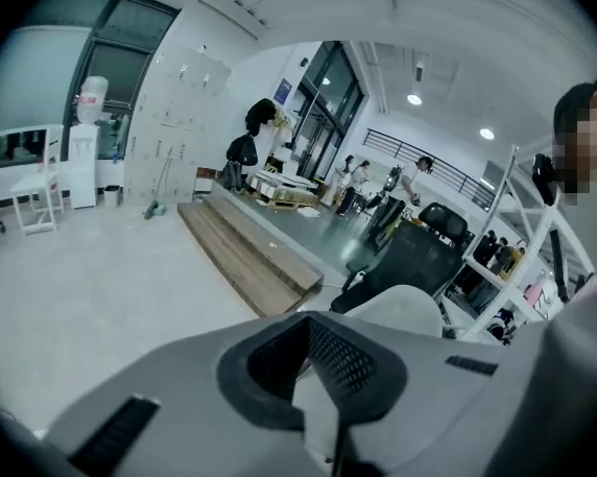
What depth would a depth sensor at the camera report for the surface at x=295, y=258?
approx. 1.56 m

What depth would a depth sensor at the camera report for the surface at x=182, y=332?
approx. 0.72 m

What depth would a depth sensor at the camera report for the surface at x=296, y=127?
approx. 3.42 m

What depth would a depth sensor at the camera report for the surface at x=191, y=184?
approx. 1.83 m

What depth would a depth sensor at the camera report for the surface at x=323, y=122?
approx. 3.91 m

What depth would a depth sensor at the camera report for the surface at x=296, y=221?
approx. 2.17 m

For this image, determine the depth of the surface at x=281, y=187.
approx. 2.18 m

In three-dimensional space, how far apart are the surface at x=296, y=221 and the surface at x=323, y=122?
approx. 3.68 m

